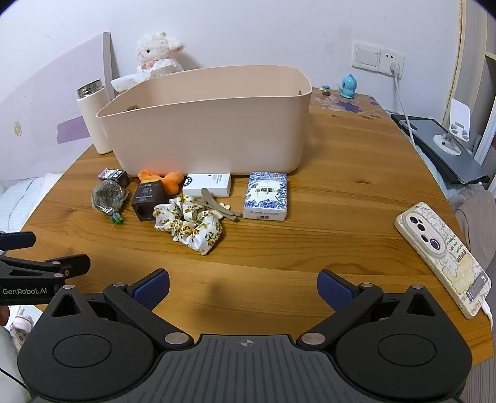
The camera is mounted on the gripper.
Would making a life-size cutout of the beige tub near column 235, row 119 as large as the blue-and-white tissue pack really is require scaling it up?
no
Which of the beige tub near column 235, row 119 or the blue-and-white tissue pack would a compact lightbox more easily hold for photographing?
the blue-and-white tissue pack
